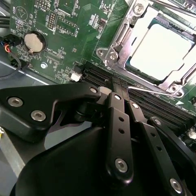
> How much extra depth does the motherboard located at 54,37 have over point 98,91?
1.8 inches
> So how far away from us is the cpu located at 162,51 in this picture?
5.5 inches
> What's the depth to point 15,132?
2.7 inches
